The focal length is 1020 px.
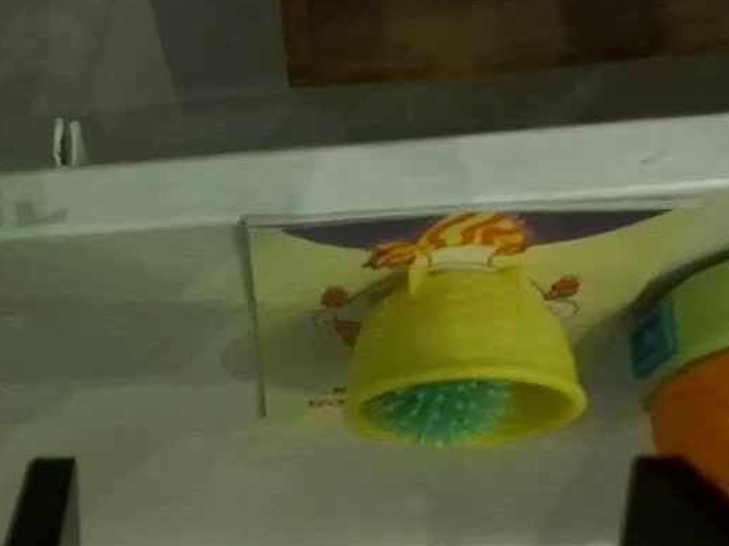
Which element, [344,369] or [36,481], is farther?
[344,369]

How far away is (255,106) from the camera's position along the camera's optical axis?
0.670 m

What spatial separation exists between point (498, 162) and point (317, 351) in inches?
3.46

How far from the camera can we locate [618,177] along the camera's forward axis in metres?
0.248

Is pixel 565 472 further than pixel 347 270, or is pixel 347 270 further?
pixel 565 472

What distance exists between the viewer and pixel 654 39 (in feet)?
1.568

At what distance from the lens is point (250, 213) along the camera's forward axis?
0.241 m

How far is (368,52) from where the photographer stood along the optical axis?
1.567ft

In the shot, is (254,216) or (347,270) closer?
(254,216)

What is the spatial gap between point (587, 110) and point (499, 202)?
29.5 centimetres

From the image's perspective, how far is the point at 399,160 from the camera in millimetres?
248

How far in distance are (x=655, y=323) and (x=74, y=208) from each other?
153 millimetres

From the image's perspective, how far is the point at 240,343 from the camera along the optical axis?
29.7 cm

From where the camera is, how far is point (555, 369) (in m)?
0.255

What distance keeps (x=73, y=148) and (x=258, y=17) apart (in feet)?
1.198

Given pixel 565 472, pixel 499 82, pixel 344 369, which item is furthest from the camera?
pixel 499 82

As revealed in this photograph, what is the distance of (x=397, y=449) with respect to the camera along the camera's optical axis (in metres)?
0.413

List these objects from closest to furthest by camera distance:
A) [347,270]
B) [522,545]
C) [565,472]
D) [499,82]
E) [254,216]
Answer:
[254,216]
[347,270]
[565,472]
[499,82]
[522,545]

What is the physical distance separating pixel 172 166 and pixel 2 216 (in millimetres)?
43

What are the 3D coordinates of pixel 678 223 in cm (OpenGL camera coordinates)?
(7.0, 1.1, -25.5)

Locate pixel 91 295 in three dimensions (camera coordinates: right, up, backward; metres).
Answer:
(-0.072, -0.006, -0.264)

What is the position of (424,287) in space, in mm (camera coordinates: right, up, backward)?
(14, -4, -263)

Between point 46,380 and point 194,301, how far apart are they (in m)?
0.074
